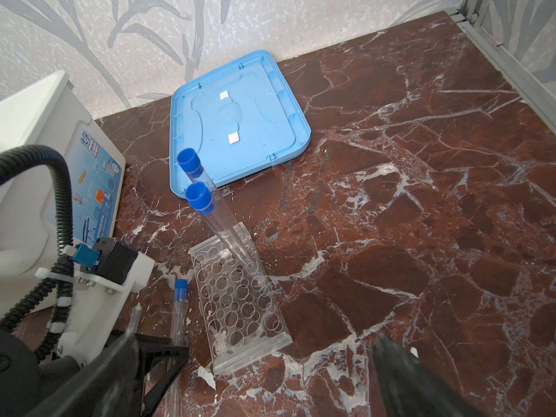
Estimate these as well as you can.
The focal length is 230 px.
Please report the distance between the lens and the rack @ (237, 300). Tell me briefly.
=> Measured from the camera, the rack @ (237, 300) is 27.4 cm away.
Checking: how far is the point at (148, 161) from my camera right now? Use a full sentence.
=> Relative to the camera, the point at (148, 161) sits at a depth of 45.7 cm.
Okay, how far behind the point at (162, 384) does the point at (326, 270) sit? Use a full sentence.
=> Seen from the camera, the point at (326, 270) lies further off than the point at (162, 384) by about 6.4 cm.
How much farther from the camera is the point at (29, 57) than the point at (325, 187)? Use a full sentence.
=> The extra depth of the point at (29, 57) over the point at (325, 187) is 18.7 cm.
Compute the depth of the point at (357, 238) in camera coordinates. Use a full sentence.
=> The distance between the lens and the point at (357, 238) is 28.7 cm.
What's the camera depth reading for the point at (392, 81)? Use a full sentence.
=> Relative to the camera, the point at (392, 81) sits at a depth of 41.2 cm.
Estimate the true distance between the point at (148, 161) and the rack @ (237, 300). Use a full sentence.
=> Measured point to point, the point at (148, 161) and the rack @ (237, 300) are 34.5 cm apart.
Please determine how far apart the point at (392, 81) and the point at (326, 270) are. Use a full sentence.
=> The distance from the point at (392, 81) to the point at (326, 270) is 32.5 cm.
